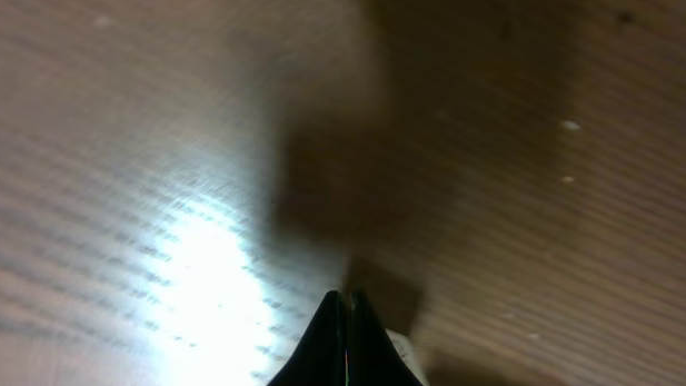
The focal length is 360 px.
The surface at (139, 299) sits 11.8 cm from the camera.
Of the surface at (582, 293) and the surface at (249, 29), the lower depth value goes to the surface at (249, 29).
The distance from the camera to the surface at (23, 338) is 11.7 cm.
